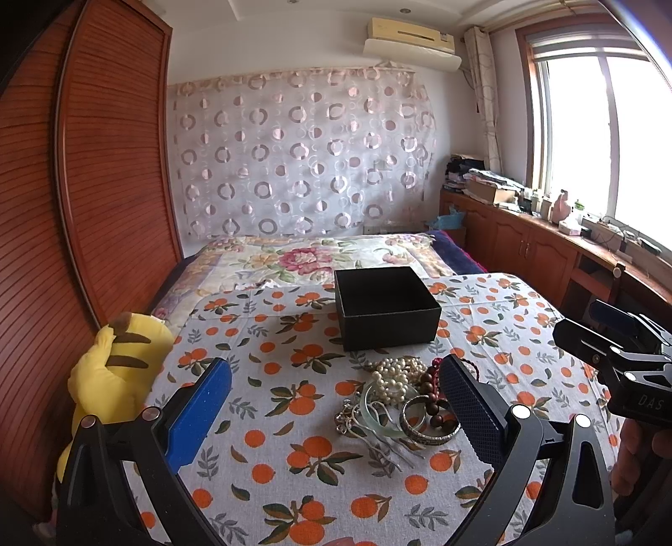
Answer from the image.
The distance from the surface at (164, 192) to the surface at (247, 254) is five hundred sixty-nine millimetres.
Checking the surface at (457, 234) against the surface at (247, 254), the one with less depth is the surface at (247, 254).
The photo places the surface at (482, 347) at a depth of three hundred nineteen millimetres.
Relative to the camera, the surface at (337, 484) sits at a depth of one hundred seventy-seven millimetres.
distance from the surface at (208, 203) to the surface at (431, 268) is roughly one thousand eight hundred seventy-eight millimetres
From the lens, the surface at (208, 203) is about one thousand nine hundred ninety-three millimetres away.
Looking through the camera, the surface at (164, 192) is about one thousand forty millimetres away.
